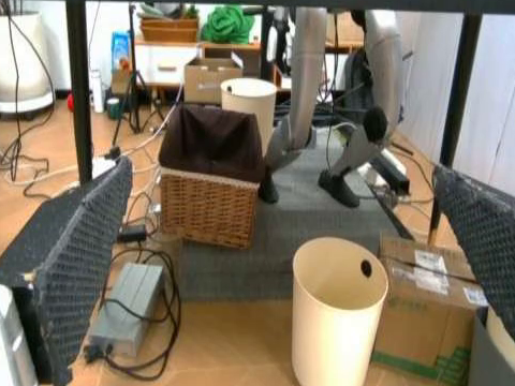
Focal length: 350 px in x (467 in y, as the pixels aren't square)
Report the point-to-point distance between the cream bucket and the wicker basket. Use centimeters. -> 47.7 cm
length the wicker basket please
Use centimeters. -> 29.6 cm
